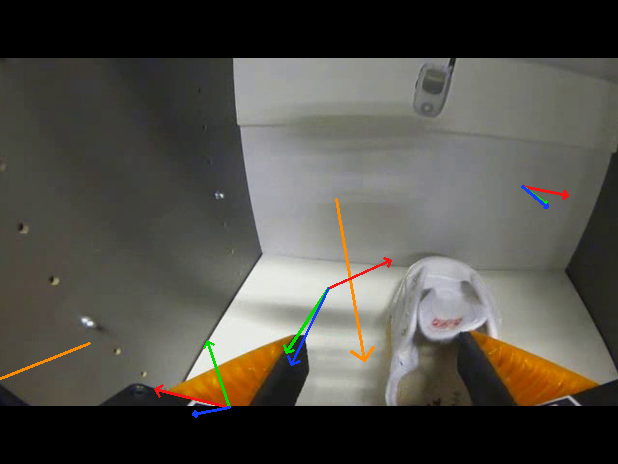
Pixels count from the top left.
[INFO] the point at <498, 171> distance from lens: 0.219 metres
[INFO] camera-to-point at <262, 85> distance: 0.224 metres
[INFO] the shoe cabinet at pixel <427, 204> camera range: 0.257 metres
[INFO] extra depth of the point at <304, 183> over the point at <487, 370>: 0.180 metres
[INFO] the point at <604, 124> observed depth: 0.158 metres
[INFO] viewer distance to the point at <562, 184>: 0.207 metres
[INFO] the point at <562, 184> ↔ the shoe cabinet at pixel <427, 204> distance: 0.128 metres
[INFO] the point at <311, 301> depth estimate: 0.283 metres
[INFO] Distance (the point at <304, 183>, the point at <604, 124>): 0.272 metres
